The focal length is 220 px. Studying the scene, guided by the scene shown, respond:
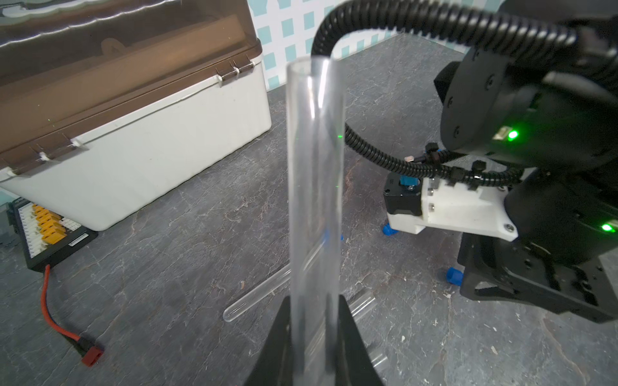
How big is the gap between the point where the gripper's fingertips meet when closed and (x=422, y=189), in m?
0.128

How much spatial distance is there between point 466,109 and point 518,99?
0.85 inches

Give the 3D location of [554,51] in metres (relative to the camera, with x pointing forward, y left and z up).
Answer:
(0.065, -0.073, 0.039)

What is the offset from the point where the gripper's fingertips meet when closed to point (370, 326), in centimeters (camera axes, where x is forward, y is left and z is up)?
(13.6, -6.2, -8.9)

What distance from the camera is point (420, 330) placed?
0.227 metres

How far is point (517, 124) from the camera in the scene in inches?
3.60

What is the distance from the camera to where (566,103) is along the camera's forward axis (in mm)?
84

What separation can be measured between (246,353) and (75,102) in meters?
0.297

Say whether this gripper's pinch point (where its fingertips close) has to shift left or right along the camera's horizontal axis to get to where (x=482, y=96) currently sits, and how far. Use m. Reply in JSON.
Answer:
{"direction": "right", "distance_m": 0.076}

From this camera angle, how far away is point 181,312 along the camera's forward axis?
0.246 m

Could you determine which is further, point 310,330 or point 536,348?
point 536,348

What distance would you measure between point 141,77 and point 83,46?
0.156 feet

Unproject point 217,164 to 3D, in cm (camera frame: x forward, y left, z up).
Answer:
(37.5, 16.6, 3.7)

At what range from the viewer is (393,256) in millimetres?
273

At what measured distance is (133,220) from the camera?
0.318 metres

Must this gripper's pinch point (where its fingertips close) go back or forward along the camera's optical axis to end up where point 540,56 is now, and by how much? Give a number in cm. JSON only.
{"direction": "back", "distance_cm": 2.9}

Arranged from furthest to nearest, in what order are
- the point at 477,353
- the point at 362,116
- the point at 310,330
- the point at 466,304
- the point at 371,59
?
1. the point at 371,59
2. the point at 362,116
3. the point at 466,304
4. the point at 477,353
5. the point at 310,330

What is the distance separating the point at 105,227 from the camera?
301 mm

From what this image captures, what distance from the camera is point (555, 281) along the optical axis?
13.2cm

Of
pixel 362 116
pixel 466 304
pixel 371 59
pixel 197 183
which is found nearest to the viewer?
pixel 466 304

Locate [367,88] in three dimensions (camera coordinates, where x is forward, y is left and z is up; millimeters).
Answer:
(498, -126, 213)

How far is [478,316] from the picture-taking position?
23.3 centimetres

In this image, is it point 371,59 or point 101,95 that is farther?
point 371,59

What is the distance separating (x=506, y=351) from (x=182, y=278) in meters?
0.361

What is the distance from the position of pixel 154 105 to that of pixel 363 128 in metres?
0.328

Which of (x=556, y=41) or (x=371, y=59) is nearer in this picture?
(x=556, y=41)

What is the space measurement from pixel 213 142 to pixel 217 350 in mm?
259
